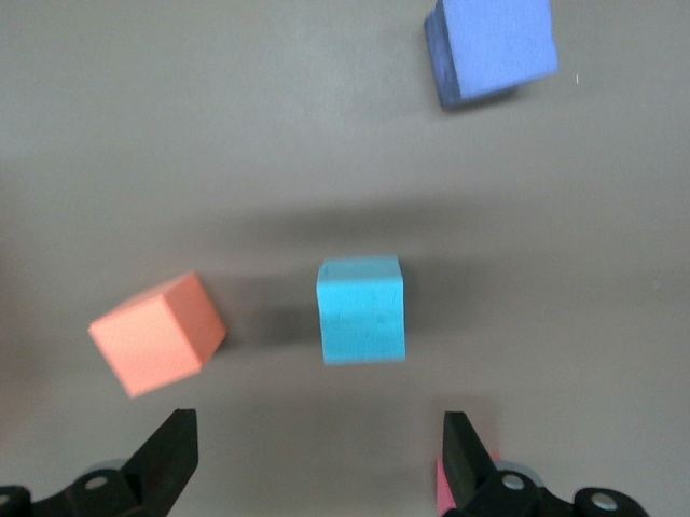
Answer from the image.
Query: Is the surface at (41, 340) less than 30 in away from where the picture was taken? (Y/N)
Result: Y
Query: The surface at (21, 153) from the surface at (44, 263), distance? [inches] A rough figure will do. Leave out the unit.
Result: 3
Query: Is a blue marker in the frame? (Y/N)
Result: N
